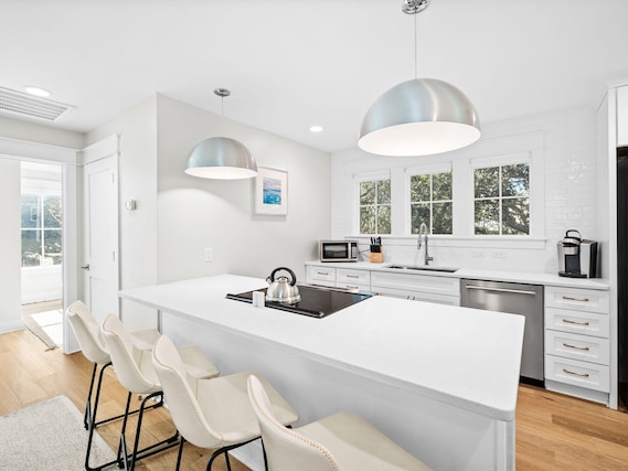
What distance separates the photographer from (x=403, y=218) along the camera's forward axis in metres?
4.17

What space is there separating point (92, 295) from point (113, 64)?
242cm

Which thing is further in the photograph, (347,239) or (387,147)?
(347,239)

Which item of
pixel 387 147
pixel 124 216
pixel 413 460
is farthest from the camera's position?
pixel 124 216

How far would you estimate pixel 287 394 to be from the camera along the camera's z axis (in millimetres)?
1603

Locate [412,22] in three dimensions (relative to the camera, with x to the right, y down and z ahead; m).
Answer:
(0.52, -1.14, 1.77)

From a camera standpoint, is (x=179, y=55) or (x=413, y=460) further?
(x=179, y=55)

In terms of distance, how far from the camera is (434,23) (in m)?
1.77

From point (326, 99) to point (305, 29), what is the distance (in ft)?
3.36

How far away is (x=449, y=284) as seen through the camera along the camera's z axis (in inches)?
125

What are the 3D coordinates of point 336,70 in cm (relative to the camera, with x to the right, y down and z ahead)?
(15, -115, 229)

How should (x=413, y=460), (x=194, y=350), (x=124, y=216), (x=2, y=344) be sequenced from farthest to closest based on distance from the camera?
(x=2, y=344) → (x=124, y=216) → (x=194, y=350) → (x=413, y=460)

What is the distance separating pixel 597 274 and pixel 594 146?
114 cm

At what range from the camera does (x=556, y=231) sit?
3179mm

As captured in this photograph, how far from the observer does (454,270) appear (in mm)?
3528

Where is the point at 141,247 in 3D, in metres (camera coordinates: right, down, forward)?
(-1.45, 0.10, 2.76)

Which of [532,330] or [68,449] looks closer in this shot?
[68,449]

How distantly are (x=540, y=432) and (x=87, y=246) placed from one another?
4314 mm

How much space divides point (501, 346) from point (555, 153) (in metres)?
2.76

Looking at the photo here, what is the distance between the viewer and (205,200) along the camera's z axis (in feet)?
9.84

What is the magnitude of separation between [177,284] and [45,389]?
1.49 m

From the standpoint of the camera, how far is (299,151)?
4.14 metres

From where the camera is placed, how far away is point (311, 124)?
345cm
